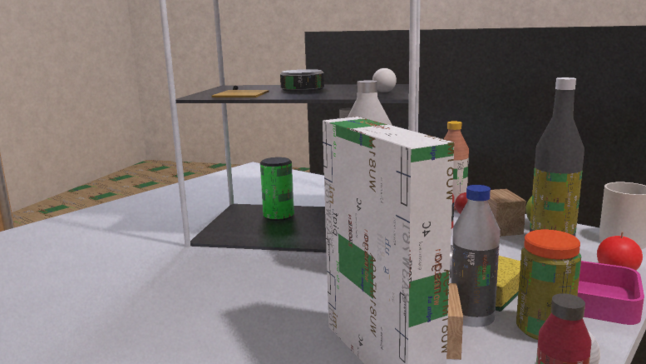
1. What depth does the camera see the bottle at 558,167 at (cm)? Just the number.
88.8
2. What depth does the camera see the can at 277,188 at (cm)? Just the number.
111.3
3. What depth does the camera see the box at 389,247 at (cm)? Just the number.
56.1
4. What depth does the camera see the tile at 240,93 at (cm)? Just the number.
98.7
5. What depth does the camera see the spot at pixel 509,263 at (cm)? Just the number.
81.9
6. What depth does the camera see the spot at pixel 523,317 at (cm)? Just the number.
69.7
